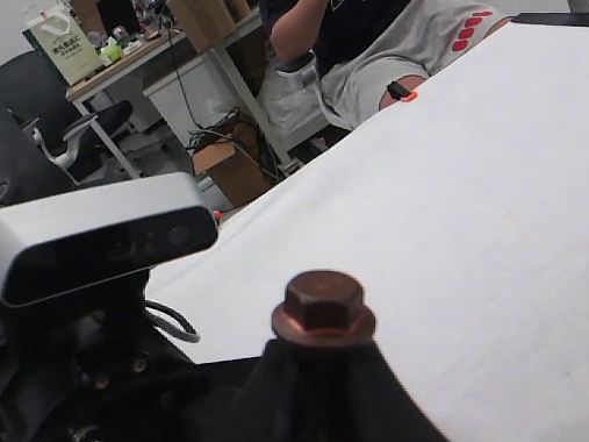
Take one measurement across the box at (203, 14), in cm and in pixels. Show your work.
True size ≈ 18.2 cm
Opposite edges: (180, 28), (224, 3)
Size in the image = √((224 - 180)² + (28 - 3)²) = 51 px
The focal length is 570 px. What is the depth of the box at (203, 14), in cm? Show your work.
Distance from the camera = focal length · true size / size in the image = 570 · 18.2 / 51 = 203.4 cm
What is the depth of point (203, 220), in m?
0.17
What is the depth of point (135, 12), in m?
2.96
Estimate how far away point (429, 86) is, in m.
0.70
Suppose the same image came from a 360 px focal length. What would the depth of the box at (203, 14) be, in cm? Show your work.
Distance from the camera = focal length · true size / size in the image = 360 · 18.2 / 51 = 128.5 cm
